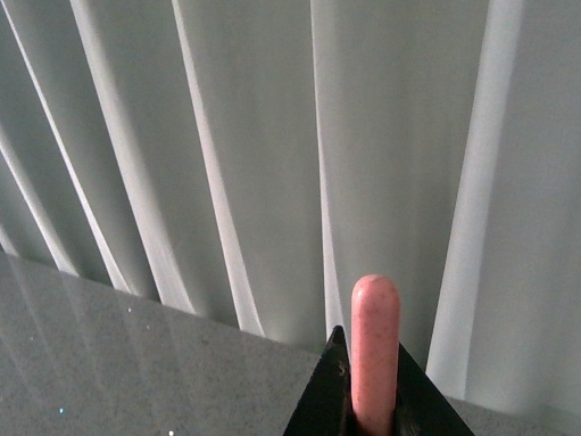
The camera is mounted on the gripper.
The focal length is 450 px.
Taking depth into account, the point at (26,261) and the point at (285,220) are 604 mm apart.
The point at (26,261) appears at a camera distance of 859 mm.
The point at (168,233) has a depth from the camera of 598 mm.
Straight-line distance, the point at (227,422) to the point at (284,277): 173 mm.
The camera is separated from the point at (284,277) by 543 mm.
